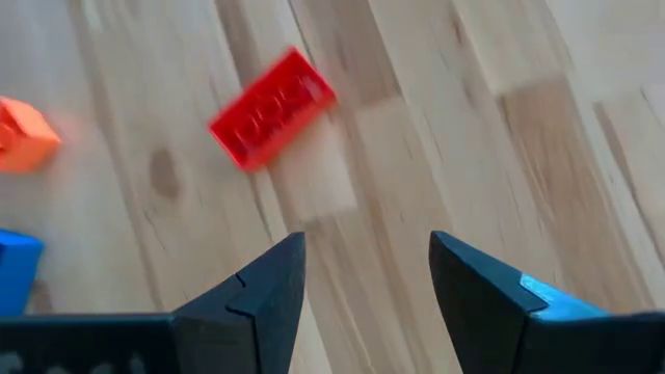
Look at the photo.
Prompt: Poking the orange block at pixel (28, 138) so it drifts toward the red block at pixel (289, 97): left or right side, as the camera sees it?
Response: left

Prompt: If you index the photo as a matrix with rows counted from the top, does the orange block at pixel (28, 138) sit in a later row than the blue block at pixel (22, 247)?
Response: no

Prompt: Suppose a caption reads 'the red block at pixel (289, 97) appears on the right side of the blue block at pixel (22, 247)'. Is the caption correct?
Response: yes

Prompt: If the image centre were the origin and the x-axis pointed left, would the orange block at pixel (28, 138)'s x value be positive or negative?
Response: positive

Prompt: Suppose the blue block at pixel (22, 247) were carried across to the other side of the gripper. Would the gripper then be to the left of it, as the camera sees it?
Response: yes

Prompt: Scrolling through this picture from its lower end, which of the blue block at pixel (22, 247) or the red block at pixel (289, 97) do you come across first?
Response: the blue block

